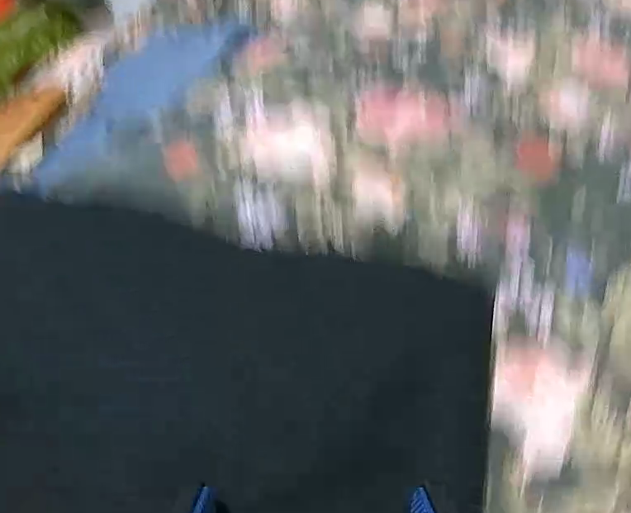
[request] Which object has the greater depth, the spot at pixel 182,337 or the floral bedspread at 614,322?
[reply] the floral bedspread at 614,322
[request] How far are the spot at pixel 348,389 and the floral bedspread at 614,322 from each other? Round it.
[reply] 12 cm
[request] Distance of the spot at pixel 212,9 from the lens? Round it.
[reply] 60 cm
[request] In three-dimensional space, how far apart are the spot at pixel 212,9 and the spot at pixel 220,94? Round it.
[reply] 36 cm
[request] Could you tell me how far apart the spot at pixel 116,418 and the spot at pixel 451,90 really are? Round it.
[reply] 29 cm
[request] Which is the closer of the two, the spot at pixel 220,94 or the spot at pixel 116,418?
[reply] the spot at pixel 116,418
[request] I need to know: is the spot at pixel 348,389 nearer the camera than the spot at pixel 451,90 is? Yes or no?
[reply] yes
